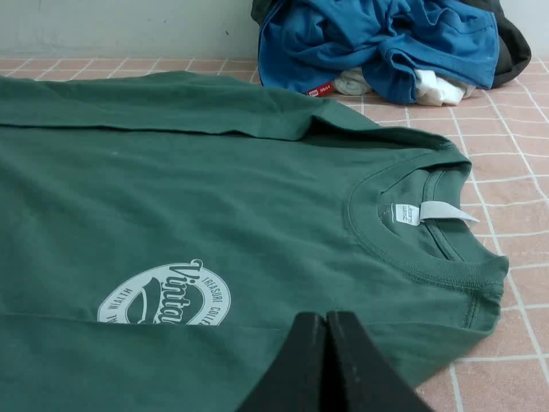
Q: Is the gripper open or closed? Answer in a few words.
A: It looks closed.
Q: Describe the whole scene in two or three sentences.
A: A green shirt with a round white printed logo lies partly folded on a pinkish tiled surface, with dark gripper fingers at the bottom of the view. Behind it, a crumpled pile of blue, black and white fabric sits near a pale wall.
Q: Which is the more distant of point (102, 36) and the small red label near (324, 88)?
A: point (102, 36)
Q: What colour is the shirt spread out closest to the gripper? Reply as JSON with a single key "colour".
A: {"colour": "green"}
